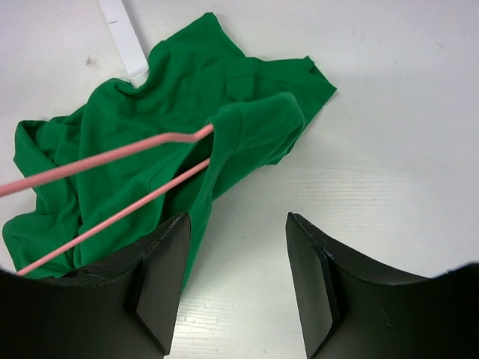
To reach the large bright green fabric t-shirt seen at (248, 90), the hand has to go right.
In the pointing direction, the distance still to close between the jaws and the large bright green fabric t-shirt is 22 cm.
